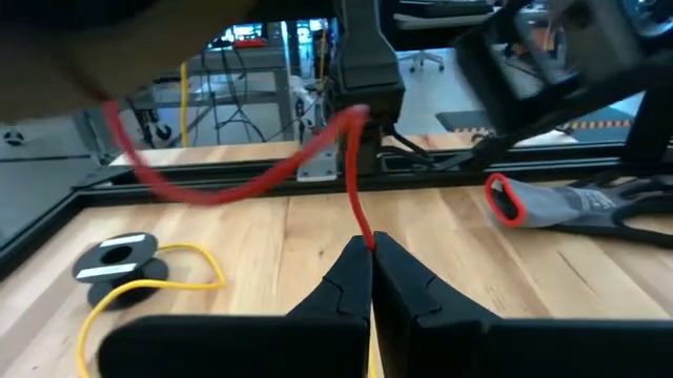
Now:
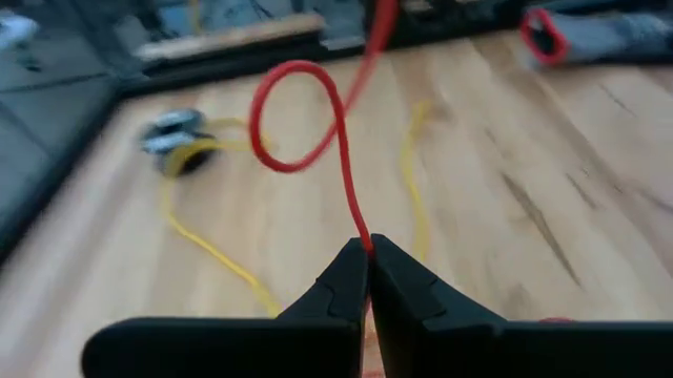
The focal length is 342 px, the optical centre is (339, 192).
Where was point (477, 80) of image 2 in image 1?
[443, 233]
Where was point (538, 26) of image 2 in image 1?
[500, 190]
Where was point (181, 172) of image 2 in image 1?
[114, 306]
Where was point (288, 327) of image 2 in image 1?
on the gripper
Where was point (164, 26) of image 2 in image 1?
[158, 122]
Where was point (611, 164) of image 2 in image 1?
hidden
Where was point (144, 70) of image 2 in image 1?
[113, 180]
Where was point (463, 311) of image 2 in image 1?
on the gripper
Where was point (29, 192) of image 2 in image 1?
out of view
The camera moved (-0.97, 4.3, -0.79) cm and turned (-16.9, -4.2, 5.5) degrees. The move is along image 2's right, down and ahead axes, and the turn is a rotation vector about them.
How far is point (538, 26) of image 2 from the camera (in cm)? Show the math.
Match in image 1: (500, 190)
Lens distortion: small
With the camera's turn undone = (500, 190) rotated by (16.9, 4.2, -5.5) degrees = (536, 65)
Shift in y = 65 - 26 = 39 px
Pixels from centre = 65 - 192 = -127 px
Depth = (focal length × move down - pixels from centre × move ahead) / shift = (342 × 4.3 - (-127) × (-0.79)) / 39 = (1470.6 - 100.33) / 39 = 1370.27 / 39 = 35.1 cm
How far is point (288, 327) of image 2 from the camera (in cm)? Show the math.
Match in image 1: it moves with the camera, so can't triangulate
Depth ≈ 3.4 cm
